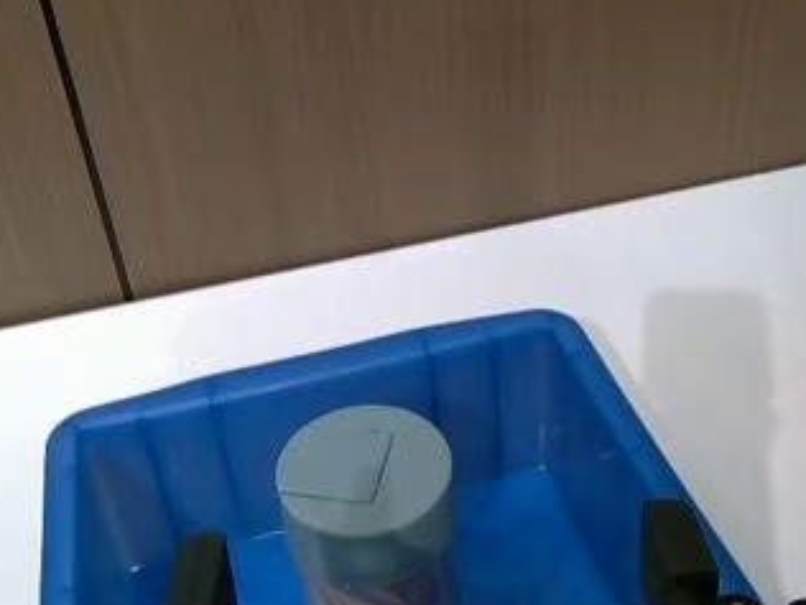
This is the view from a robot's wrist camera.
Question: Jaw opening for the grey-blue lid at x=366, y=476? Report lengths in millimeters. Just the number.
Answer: 44

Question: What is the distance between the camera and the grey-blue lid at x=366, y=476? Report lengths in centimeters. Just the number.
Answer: 26.6

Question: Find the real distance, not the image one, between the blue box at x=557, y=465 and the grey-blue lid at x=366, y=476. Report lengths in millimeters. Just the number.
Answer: 115

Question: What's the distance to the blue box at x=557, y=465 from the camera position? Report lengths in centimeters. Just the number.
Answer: 35.8

